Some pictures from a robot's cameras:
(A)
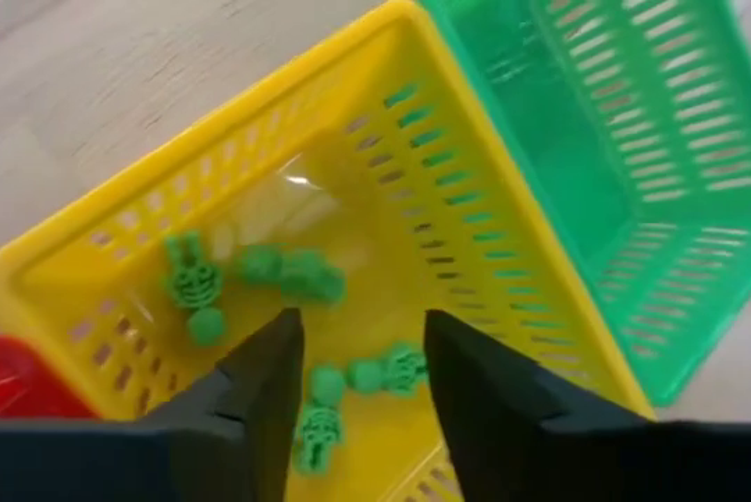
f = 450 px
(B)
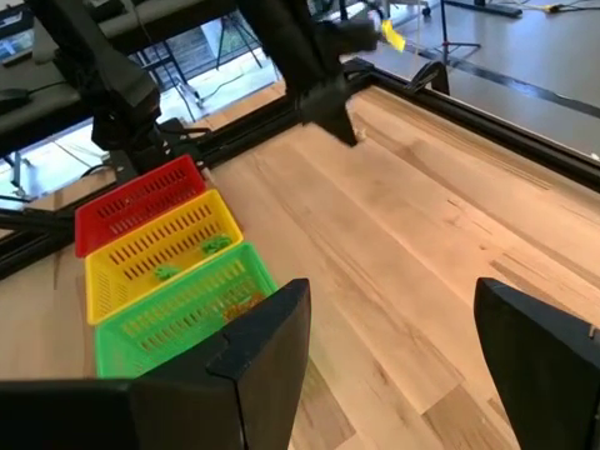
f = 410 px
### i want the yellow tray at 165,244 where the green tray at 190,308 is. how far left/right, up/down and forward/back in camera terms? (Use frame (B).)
right by 6.1 cm; down by 5.7 cm; back by 7.7 cm

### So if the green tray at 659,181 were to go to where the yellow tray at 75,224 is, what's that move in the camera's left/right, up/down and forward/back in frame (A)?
left by 19.4 cm; down by 2.7 cm; back by 11.8 cm

